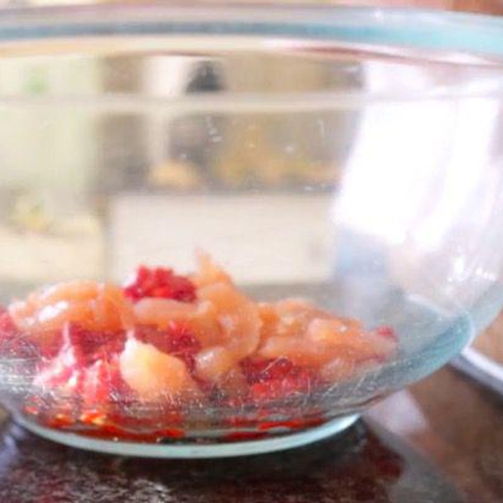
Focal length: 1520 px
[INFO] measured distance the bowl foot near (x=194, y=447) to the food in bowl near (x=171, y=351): 30 millimeters
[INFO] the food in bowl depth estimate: 417 millimeters
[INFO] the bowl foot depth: 427 millimeters
